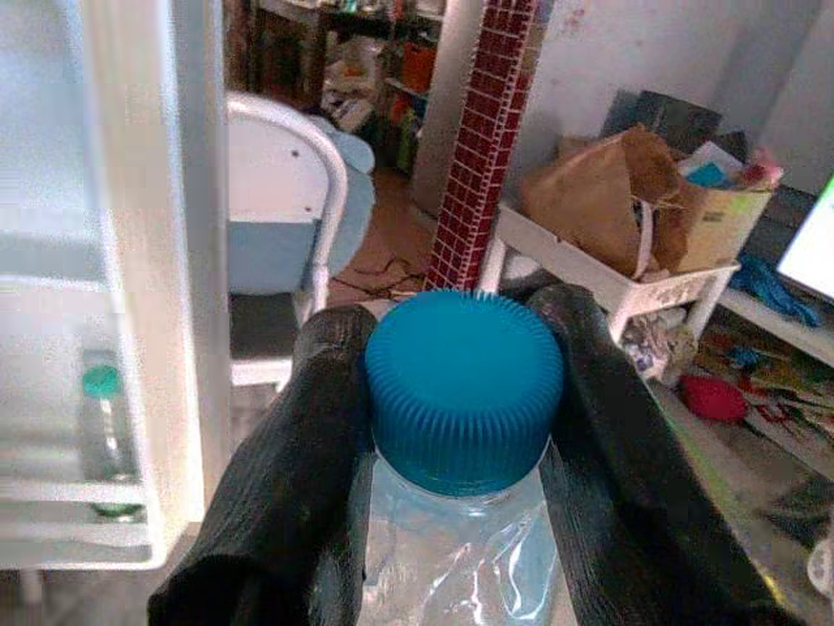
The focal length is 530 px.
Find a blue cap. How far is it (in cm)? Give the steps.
Position in the image: (464, 365)
Edges: (463, 294), (463, 494)
Apparent size = 494 - 294 = 200 px
Real size ~ 3.1 cm
Depth = focal length * real size / apparent size = 530 * 3.1 / 200 = 8.2 cm
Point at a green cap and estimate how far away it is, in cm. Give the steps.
Position in the image: (99, 381)
Edges: (101, 365), (101, 398)
Apparent size = 398 - 365 = 33 px
Real size ~ 2.9 cm
Depth = focal length * real size / apparent size = 530 * 2.9 / 33 = 46.6 cm
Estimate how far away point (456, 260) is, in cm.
149.8
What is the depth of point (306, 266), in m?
0.807
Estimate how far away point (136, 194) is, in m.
0.359
